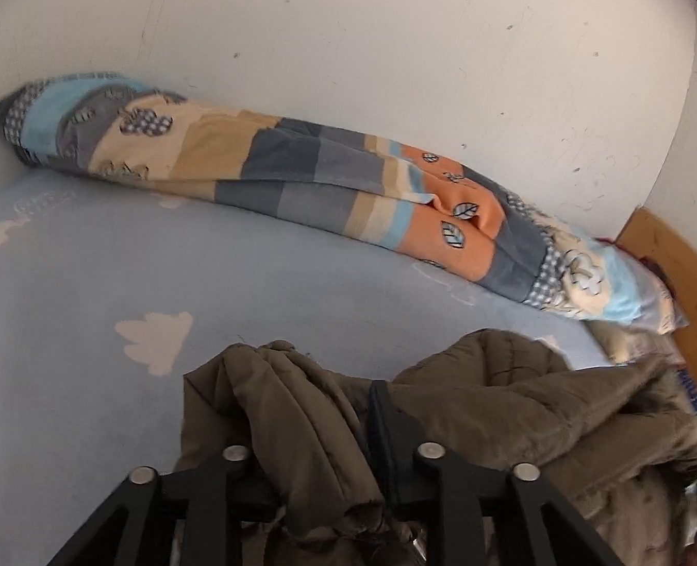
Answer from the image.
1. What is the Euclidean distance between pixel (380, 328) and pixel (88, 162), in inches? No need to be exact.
20 in
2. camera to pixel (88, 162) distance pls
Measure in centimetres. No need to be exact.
34 cm
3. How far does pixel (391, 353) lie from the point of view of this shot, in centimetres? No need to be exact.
33 cm
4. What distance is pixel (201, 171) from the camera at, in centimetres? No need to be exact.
41 cm
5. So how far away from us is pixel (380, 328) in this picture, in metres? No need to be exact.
0.36 m
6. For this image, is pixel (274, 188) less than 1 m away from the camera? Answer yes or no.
yes
